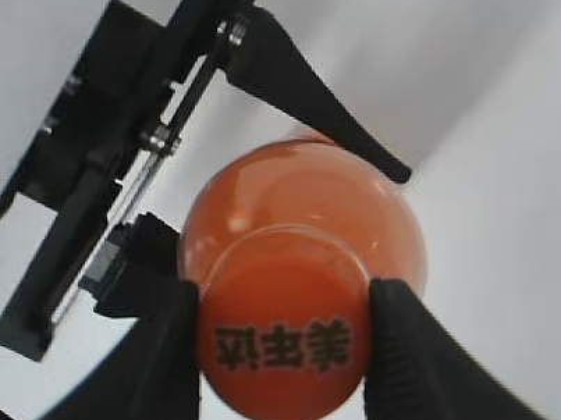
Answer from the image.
**Question:** In 3D, how far are the fingertips from the cap @ <281, 349> in centimetres? Leave out the unit.
**Answer:** 1.0

